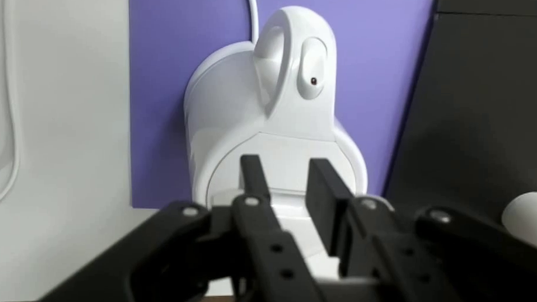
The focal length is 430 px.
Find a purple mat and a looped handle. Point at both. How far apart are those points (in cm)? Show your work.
Purple mat: pixel (163, 43), depth ≈ 42.5 cm
Looped handle: pixel (300, 21), depth ≈ 27.7 cm
Gap in the image plane ≈ 10.6 cm
Depth gap = 42.5 - 27.7 = 14.8 cm
Total distance = √(gap in the image plane² + depth gap²) = √(10.6² + 14.8²) = 18.2 cm
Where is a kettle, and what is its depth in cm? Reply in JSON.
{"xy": [295, 124], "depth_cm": 27.2}
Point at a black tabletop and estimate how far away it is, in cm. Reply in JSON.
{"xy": [494, 113], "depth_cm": 47.1}
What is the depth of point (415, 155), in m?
0.491
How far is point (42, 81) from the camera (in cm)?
43.8
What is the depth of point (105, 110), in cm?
45.5
